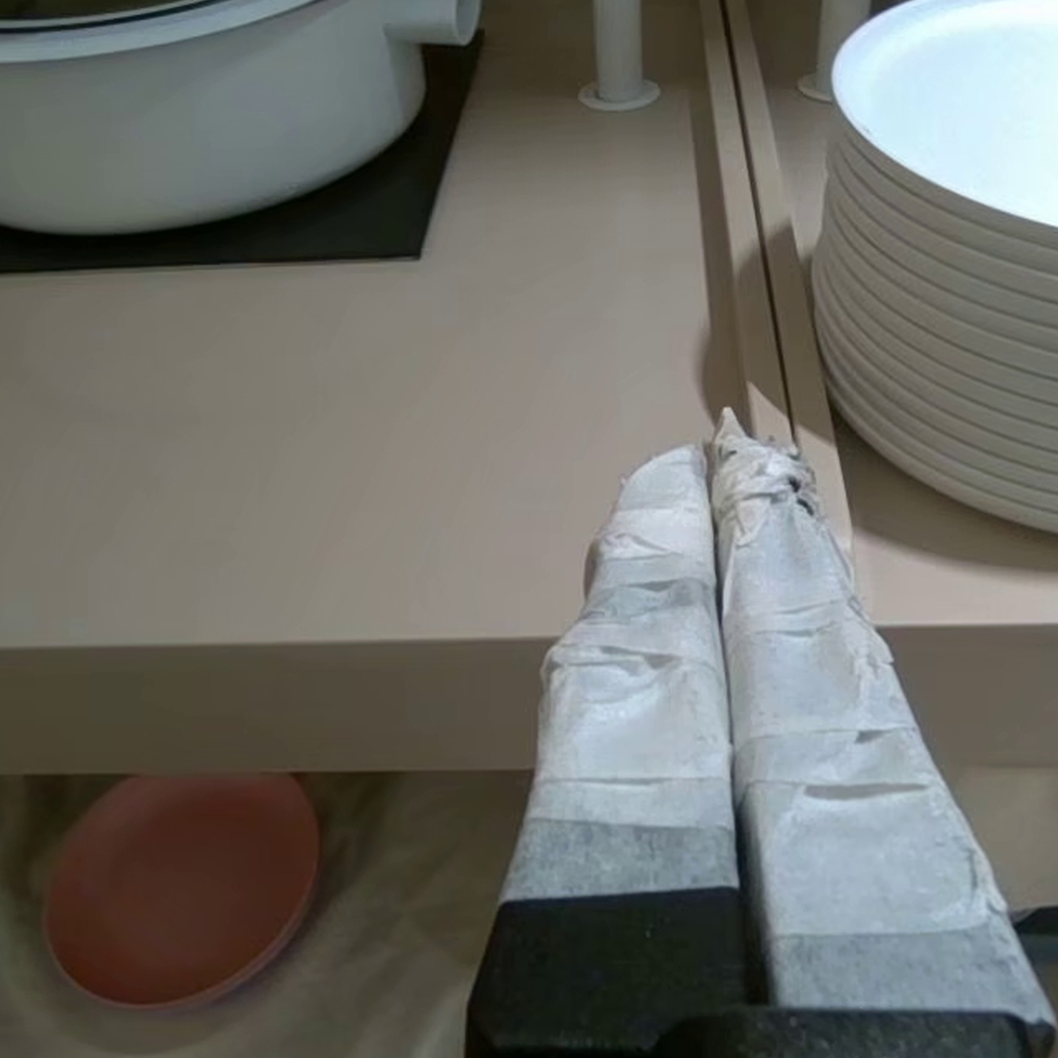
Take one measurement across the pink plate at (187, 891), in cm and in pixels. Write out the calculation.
Actual span: about 18.9 cm
Opposite edges: (46, 893), (311, 890)
Span in the image = sqrt((311 - 46)^2 + (893 - 890)^2) = 265 px
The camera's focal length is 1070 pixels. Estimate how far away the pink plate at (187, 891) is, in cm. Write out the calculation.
Distance = focal length * actual span / span in the image = 1070 * 18.9 / 265 = 76.3 cm
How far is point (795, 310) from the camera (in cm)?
47.2
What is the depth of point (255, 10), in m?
0.53
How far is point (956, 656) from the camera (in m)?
0.38
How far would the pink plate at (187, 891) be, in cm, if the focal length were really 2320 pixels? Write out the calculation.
Distance = focal length * actual span / span in the image = 2320 * 18.9 / 265 = 165.5 cm
